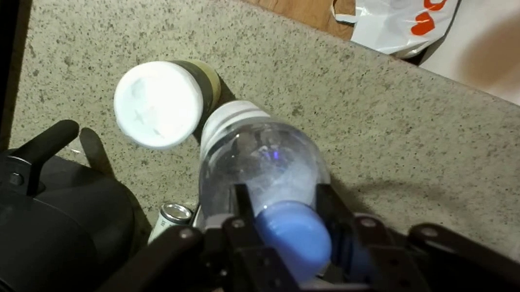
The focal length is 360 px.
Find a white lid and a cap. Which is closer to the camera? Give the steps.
White lid: pixel (158, 96), depth ≈ 33.8 cm
Cap: pixel (292, 230), depth ≈ 14.1 cm
Comparison: 14.1 < 33.8
Closer to the camera: cap
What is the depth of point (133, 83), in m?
0.34
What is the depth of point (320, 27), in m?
1.27
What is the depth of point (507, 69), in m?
0.78
